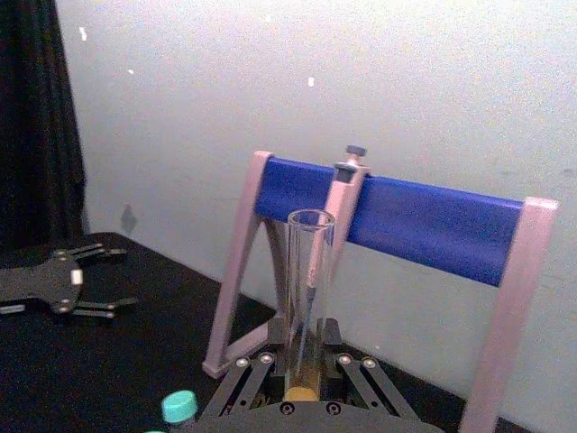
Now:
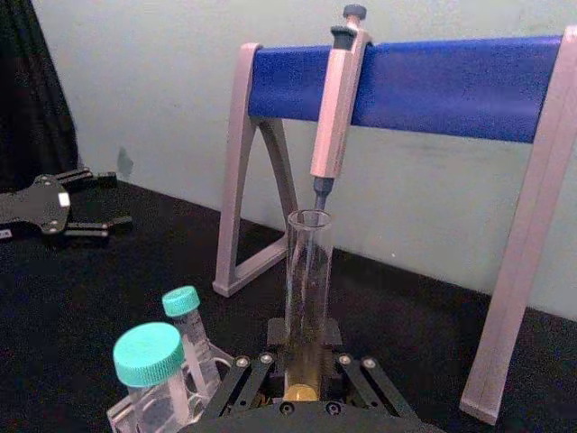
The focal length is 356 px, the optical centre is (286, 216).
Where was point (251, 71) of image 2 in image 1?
[262, 175]
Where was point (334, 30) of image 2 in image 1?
[338, 167]
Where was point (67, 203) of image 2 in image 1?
[79, 281]
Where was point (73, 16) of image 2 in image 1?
[103, 87]
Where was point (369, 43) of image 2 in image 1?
[367, 175]
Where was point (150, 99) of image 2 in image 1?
[163, 168]
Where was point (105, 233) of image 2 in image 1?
[111, 314]
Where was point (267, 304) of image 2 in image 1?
hidden
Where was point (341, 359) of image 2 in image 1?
on the gripper
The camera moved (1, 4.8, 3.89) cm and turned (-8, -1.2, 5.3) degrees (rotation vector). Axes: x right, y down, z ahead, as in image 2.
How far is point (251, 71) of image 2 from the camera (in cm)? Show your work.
Match in image 1: (262, 175)
Lens distortion: small
Corrected for the turn = (262, 175) rotated by (8, 1.2, -5.3) degrees = (263, 126)
Shift in y = 126 - 71 = 55 px
Pixels from centre = 126 - 216 = -90 px
Depth = (focal length · move down - pixels from centre · move ahead) / shift = (356 · 4.8 - (-90) · 3.89) / 55 = (1708.8 - (-350.1)) / 55 = 2058.9 / 55 = 37.4 cm
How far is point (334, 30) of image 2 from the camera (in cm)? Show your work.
Match in image 1: (338, 167)
Lens distortion: small
Corrected for the turn = (338, 167) rotated by (8, 1.2, -5.3) degrees = (340, 110)
Shift in y = 110 - 30 = 80 px
Pixels from centre = 110 - 216 = -106 px
Depth = (focal length · move down - pixels from centre · move ahead) / shift = (356 · 4.8 - (-106) · 3.89) / 80 = (1708.8 - (-412.34)) / 80 = 2121.14 / 80 = 26.5 cm
